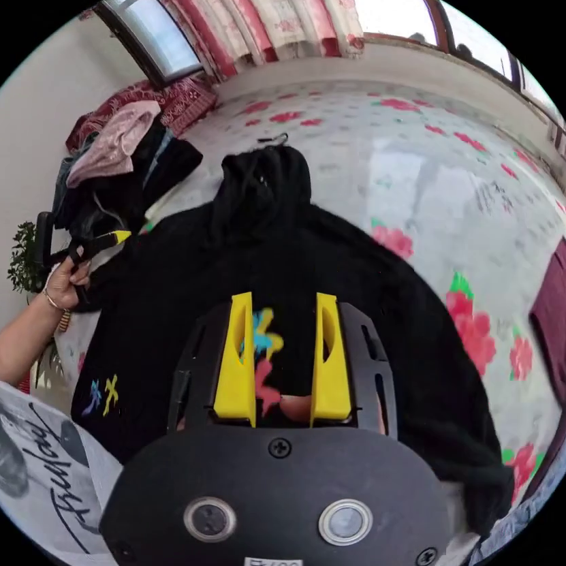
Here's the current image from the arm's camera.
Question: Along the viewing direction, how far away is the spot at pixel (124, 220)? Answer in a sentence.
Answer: The camera sees the spot at pixel (124, 220) at a depth of 47.2 cm.

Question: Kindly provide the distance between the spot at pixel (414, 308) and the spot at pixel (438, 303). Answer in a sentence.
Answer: From the spot at pixel (414, 308) to the spot at pixel (438, 303) it is 3.8 cm.

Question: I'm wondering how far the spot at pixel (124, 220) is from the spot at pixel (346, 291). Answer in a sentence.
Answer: The vector from the spot at pixel (346, 291) to the spot at pixel (124, 220) has a length of 67.0 cm.

